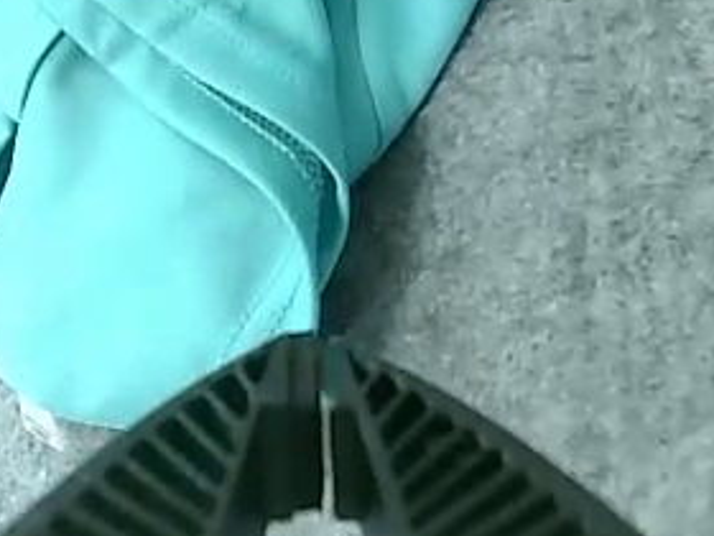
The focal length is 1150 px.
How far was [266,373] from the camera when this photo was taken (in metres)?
0.127

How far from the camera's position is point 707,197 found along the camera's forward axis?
0.213m

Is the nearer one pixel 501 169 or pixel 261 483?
pixel 261 483

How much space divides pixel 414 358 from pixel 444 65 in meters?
0.066

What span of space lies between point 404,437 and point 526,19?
151 mm

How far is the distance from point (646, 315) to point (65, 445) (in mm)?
150

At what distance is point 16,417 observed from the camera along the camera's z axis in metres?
0.302

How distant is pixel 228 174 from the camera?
0.786 feet

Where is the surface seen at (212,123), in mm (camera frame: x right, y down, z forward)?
(-30, -30, 239)

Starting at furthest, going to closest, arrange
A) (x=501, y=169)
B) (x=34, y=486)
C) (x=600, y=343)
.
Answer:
(x=34, y=486) → (x=501, y=169) → (x=600, y=343)

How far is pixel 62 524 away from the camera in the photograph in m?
0.100

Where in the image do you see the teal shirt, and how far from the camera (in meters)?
(189, 42), 0.247 meters

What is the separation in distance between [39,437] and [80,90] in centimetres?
8.7

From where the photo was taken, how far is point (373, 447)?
112mm

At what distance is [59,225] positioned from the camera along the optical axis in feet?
0.850

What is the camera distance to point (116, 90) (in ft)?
0.843

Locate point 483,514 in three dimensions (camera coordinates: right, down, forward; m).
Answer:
(0.011, 0.021, 0.102)
